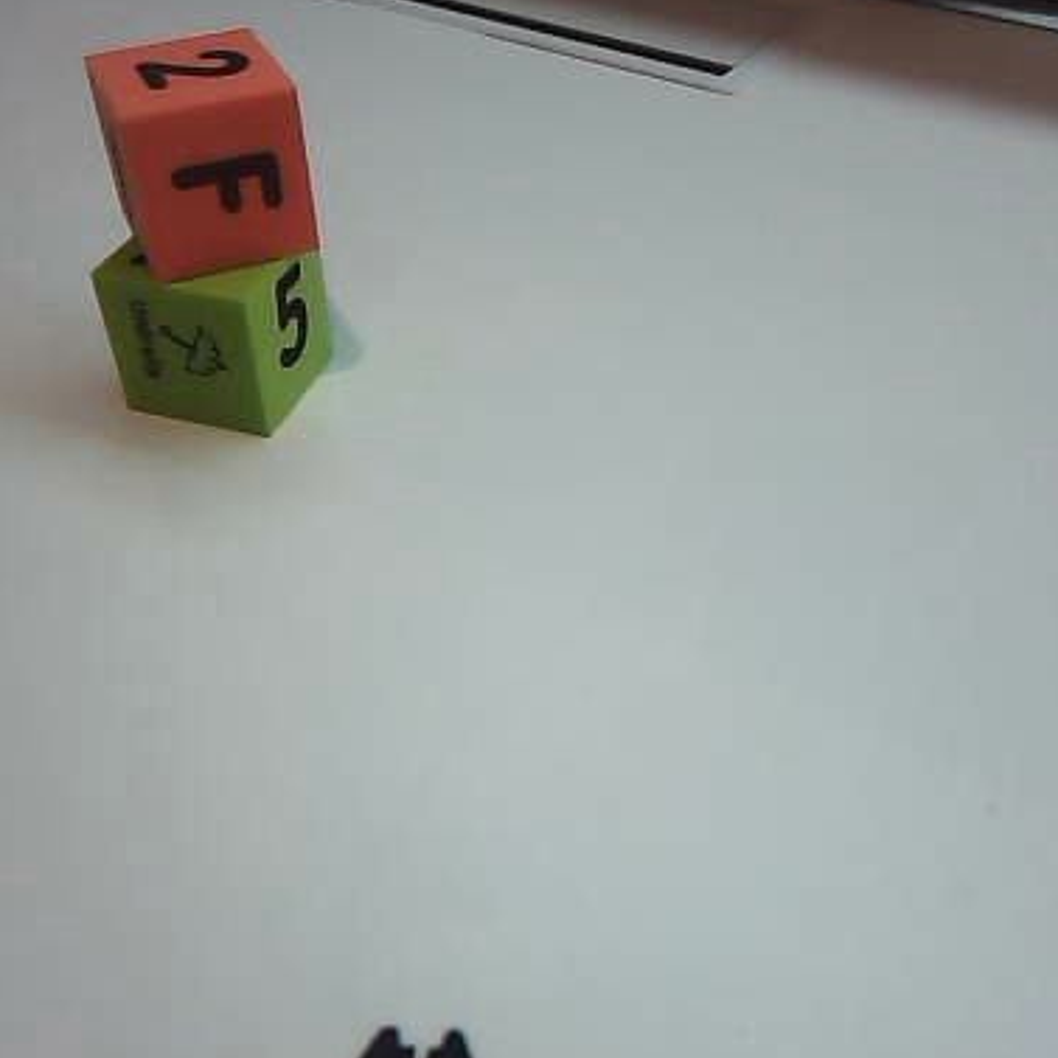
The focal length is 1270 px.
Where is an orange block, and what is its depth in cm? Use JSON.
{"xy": [203, 130], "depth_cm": 36.0}
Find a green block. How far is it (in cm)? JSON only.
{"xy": [223, 349], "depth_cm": 39.2}
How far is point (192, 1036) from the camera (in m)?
0.26
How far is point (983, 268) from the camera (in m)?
0.49
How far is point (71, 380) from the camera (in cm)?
43.4
